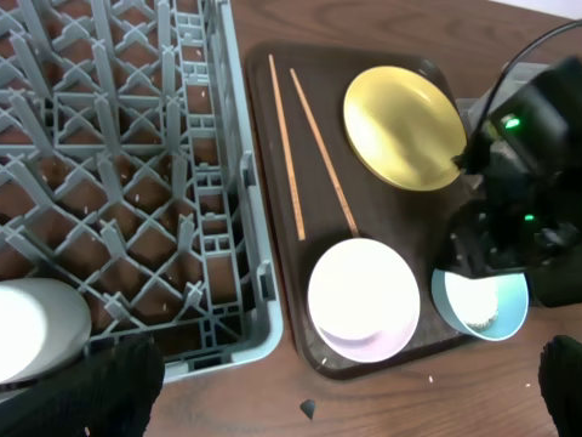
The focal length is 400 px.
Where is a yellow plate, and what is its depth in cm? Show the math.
Pixel: (400, 115)
Endpoints: (354, 79), (454, 179)
Span in pixels = √((454 - 354)² + (179 - 79)²) = 141 px
Real span ≈ 18.6 cm
Distance = focal length × real span / span in pixels = 400 × 18.6 / 141 = 52.8 cm
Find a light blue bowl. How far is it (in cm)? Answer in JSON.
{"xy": [503, 327], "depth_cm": 46.2}
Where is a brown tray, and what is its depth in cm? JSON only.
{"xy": [400, 216], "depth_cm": 49.2}
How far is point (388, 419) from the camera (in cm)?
40.8
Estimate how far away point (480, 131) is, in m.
0.38
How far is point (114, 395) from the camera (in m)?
0.08
